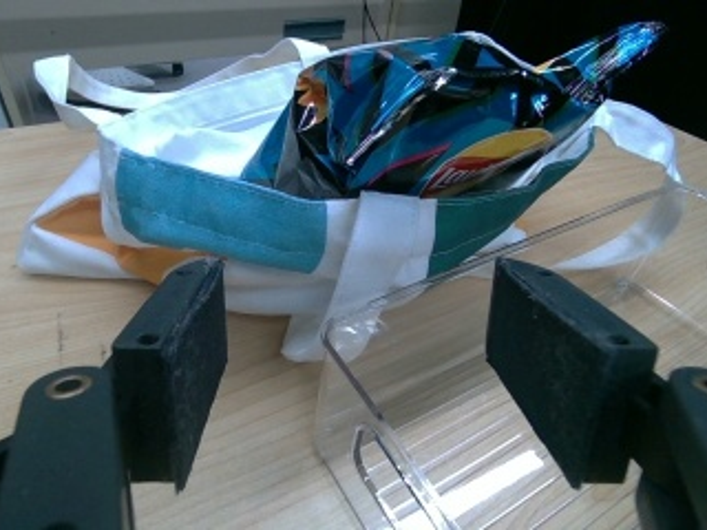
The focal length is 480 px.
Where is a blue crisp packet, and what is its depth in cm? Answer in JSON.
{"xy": [423, 115], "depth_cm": 17.1}
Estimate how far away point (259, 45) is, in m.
1.460
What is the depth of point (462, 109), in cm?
17.1
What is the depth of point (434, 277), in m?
0.208
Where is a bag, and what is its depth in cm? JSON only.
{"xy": [155, 206], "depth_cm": 19.8}
